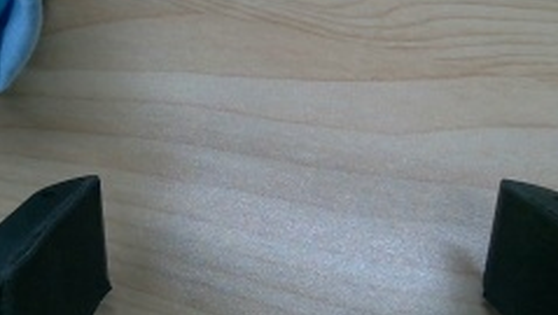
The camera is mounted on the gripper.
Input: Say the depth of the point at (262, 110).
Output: roughly 129 mm
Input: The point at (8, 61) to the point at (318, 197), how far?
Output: roughly 68 mm
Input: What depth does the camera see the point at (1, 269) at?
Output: roughly 59 mm
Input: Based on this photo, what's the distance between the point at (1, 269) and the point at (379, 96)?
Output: roughly 98 mm
